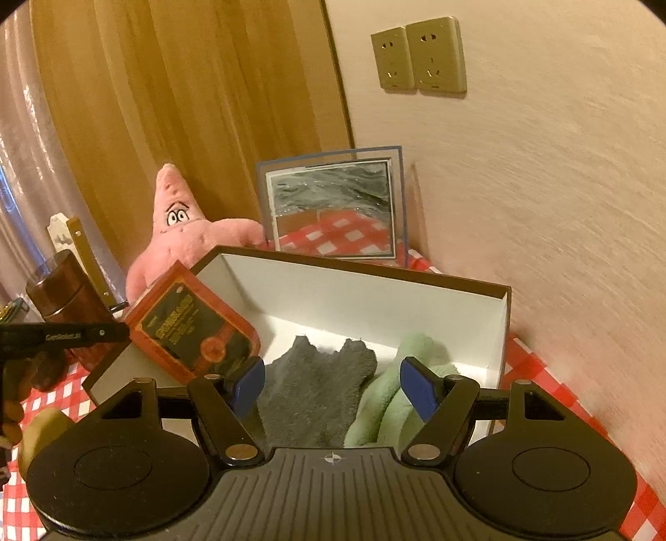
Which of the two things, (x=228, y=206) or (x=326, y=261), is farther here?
(x=228, y=206)

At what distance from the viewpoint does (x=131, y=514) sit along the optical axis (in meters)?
0.033

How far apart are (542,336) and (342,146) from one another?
0.469 meters

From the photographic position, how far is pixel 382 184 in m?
0.400

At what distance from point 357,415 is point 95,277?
2.961 ft

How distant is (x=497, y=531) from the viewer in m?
0.034

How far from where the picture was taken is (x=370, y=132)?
479 mm

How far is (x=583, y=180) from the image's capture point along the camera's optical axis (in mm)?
172

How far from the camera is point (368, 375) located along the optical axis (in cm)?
26.6

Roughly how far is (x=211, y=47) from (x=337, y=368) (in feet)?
1.665

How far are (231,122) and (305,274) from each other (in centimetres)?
32.1

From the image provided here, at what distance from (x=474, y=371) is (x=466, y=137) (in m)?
0.245

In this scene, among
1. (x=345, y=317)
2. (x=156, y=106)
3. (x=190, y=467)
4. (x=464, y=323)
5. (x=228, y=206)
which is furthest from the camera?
(x=228, y=206)

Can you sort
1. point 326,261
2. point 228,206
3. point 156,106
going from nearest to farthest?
point 326,261 < point 156,106 < point 228,206

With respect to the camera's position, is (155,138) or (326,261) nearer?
(326,261)

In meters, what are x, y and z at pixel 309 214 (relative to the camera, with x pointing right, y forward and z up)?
(-0.032, 0.447, 0.109)

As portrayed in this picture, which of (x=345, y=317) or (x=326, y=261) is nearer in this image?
(x=326, y=261)

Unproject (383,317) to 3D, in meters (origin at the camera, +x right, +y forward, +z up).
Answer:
(0.052, 0.311, -0.029)

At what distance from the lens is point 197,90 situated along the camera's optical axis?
0.396 meters

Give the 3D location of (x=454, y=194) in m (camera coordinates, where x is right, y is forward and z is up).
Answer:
(0.150, 0.348, 0.115)

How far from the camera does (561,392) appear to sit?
0.248 metres

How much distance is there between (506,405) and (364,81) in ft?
1.620

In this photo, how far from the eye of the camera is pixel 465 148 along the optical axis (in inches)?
11.55
